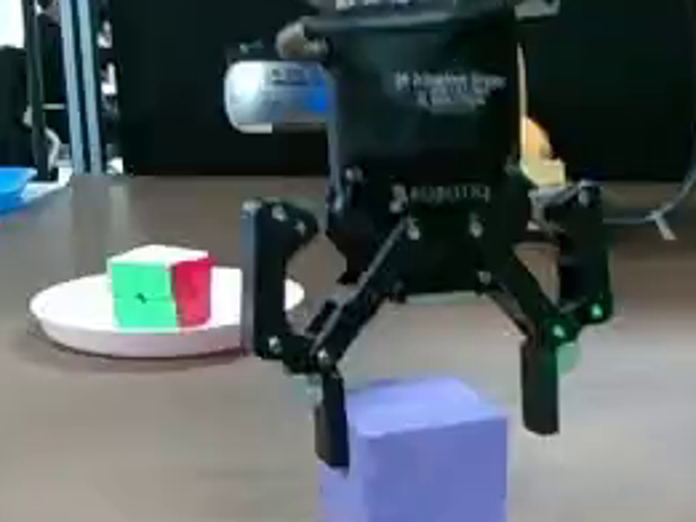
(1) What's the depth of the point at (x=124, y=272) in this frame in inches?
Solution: 28.3 in
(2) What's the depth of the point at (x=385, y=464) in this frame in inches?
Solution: 15.1 in
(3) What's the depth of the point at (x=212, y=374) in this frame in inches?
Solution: 25.7 in
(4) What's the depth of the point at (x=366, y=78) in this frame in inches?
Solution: 14.6 in
